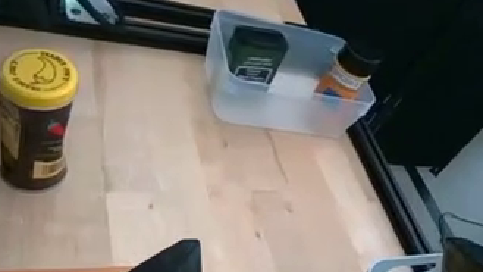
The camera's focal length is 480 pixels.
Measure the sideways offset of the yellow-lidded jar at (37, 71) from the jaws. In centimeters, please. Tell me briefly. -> Close to 17.4 centimeters to the left.
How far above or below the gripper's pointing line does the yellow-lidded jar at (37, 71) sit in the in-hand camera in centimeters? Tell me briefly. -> The yellow-lidded jar at (37, 71) is 0.9 centimeters up.
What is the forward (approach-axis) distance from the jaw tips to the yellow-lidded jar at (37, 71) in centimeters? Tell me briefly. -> 22.8 centimeters ahead.
